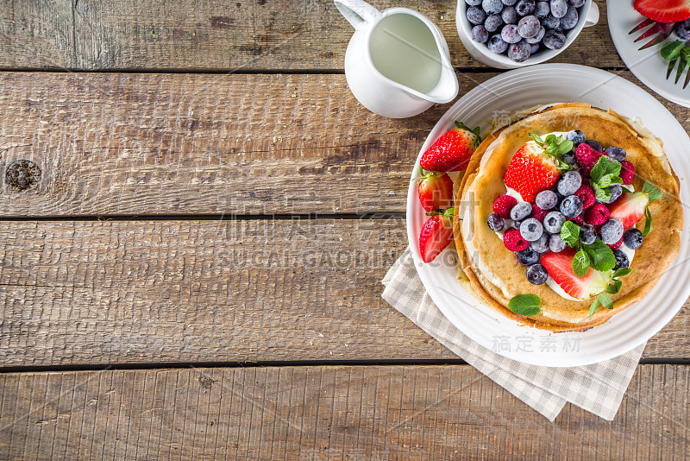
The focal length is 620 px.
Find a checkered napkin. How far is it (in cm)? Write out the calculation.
Location: (511, 372)
Endpoints: (381, 294), (617, 406)
Span in the image = √((617 - 381)² + (406 - 294)²) = 261 px
Actual span ≈ 22.4 cm
Distance = focal length × actual span / span in the image = 620 × 22.4 / 261 = 53.2 cm
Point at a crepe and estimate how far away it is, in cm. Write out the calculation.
Location: (503, 262)
Endpoints: (460, 262), (670, 167)
Span in the image = √((670 - 460)² + (262 - 167)²) = 230 px
Actual span ≈ 17.8 cm
Distance = focal length × actual span / span in the image = 620 × 17.8 / 230 = 48.0 cm
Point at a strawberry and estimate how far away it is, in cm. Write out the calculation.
Location: (569, 277)
Endpoints: (542, 256), (602, 291)
Span in the image = √((602 - 542)² + (291 - 256)²) = 69 px
Actual span ≈ 5.0 cm
Distance = focal length × actual span / span in the image = 620 × 5.0 / 69 = 44.9 cm
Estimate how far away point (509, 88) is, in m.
0.50
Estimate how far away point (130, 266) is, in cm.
53.7
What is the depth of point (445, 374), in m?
0.54
